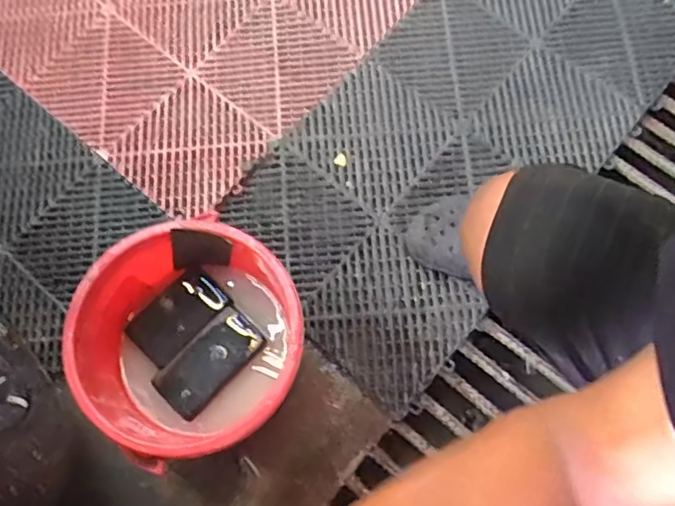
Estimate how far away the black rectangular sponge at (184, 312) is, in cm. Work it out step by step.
Endpoints: (141, 350), (213, 280)
Physical span ≈ 12.2 cm
Span in pixels = √((213 - 141)² + (350 - 280)²) = 100 px
Focal length ≈ 600 px
Depth = focal length × physical span / span in pixels = 600 × 12.2 / 100 = 73.2 cm
